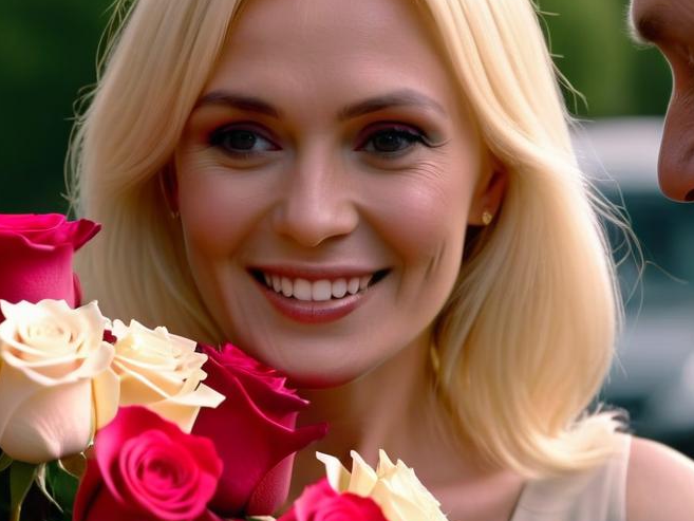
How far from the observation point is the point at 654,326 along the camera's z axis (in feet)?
24.0

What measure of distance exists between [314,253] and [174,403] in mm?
780

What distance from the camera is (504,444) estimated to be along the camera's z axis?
9.14ft

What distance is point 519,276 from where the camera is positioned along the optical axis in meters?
2.75

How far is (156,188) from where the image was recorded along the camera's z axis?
2.67 m

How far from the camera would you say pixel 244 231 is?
241cm

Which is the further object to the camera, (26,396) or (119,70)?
(119,70)

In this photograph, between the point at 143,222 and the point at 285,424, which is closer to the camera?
the point at 285,424

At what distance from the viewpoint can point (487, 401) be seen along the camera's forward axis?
2.77m

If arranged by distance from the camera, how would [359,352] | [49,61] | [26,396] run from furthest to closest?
[49,61], [359,352], [26,396]

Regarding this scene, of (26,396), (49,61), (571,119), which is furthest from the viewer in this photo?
(49,61)

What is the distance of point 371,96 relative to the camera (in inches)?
92.8

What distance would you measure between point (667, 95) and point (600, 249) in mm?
36619

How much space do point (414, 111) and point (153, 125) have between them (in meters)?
0.40

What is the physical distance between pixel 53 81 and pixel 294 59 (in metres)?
28.5

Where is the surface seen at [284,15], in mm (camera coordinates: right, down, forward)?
(-88, -347, 2395)

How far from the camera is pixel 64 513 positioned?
1.68 meters

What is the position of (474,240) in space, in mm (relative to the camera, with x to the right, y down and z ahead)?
(209, -33, 2766)

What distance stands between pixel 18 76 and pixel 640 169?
942 inches

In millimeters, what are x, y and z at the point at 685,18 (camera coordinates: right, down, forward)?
(385, -275, 1925)

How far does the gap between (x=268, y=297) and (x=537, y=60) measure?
0.58 m

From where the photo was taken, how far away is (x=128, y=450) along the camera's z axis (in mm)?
1514

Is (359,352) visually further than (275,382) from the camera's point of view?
Yes
